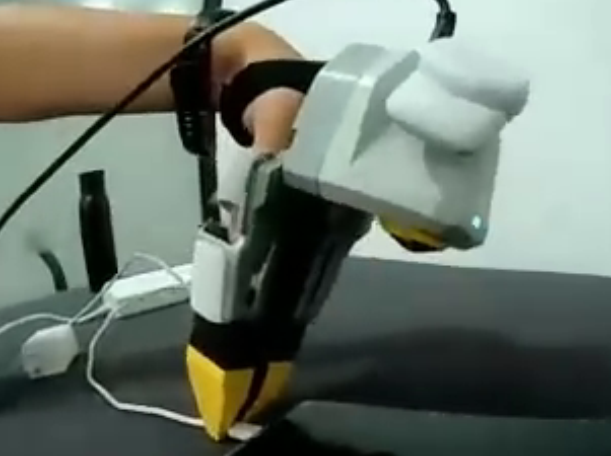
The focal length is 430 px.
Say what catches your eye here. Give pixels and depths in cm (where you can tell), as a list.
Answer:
- white charger (51, 349)
- power strip (143, 290): 50.6 cm
- white cable (126, 406)

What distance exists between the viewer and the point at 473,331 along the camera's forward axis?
0.290 meters

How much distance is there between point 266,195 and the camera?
0.568ft

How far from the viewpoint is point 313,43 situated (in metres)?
0.819

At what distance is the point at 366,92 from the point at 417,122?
2.3cm

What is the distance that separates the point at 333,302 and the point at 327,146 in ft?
1.008

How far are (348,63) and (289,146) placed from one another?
0.042 meters

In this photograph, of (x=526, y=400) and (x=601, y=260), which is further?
(x=601, y=260)

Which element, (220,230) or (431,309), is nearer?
(220,230)

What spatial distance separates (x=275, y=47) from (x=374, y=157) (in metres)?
0.104

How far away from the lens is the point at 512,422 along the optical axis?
152 mm

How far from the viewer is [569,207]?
442 millimetres

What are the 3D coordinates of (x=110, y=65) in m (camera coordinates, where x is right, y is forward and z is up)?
(-0.116, 0.214, 0.092)

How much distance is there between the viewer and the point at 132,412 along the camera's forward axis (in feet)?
0.740

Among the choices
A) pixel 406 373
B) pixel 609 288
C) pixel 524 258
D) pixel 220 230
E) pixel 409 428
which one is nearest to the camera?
pixel 409 428

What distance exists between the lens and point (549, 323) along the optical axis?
0.279 m

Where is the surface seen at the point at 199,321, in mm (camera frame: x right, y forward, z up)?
(-52, 196, -42)

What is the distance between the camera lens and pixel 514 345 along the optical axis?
24.9 cm
